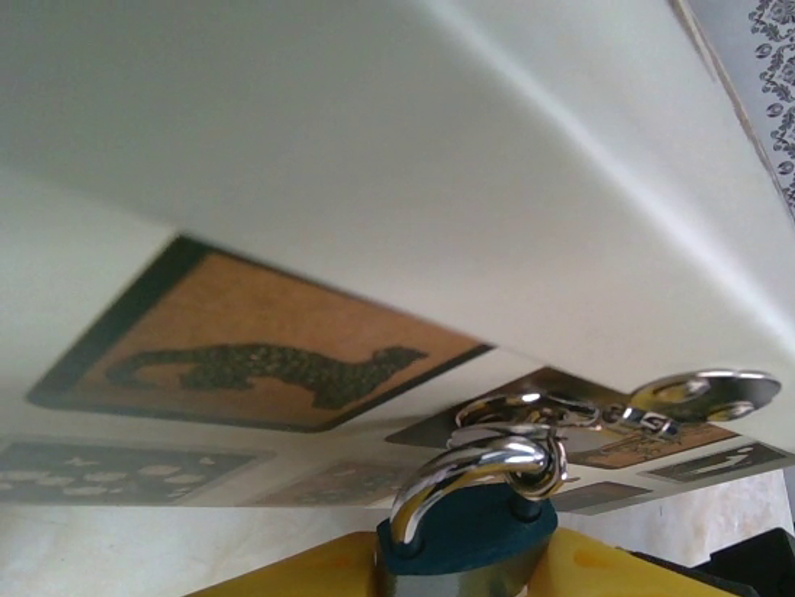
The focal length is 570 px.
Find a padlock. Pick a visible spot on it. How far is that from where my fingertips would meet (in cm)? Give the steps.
Where the fingertips would meet: pixel (458, 560), depth ≈ 9.4 cm
Padlock: pixel (465, 539), depth ≈ 7.9 cm
Ahead = object depth - fingertip depth = 7.9 - 9.4 = -1.5 cm
Right of the fingertips ≈ 0.1 cm
Down from the fingertips ≈ -0.8 cm
Straight-line distance = √(ahead² + right² + down²) = √((-1.5)² + 0.1² + (-0.8)²) = 1.7 cm
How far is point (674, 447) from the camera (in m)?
0.104
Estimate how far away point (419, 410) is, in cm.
7.9
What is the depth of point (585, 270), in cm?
4.8
